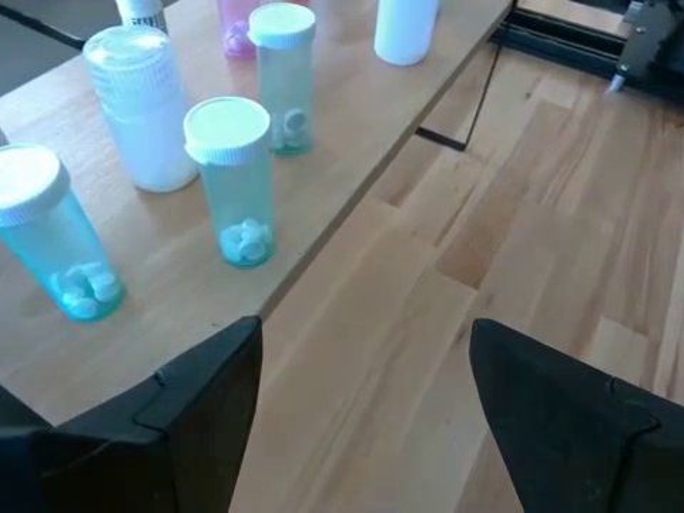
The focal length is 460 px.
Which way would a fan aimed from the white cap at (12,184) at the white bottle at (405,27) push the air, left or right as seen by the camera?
right
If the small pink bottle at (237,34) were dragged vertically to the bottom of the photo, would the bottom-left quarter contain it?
yes
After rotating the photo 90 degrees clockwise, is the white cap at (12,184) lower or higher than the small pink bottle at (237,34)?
higher
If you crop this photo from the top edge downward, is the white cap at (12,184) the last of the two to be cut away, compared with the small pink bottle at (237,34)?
yes
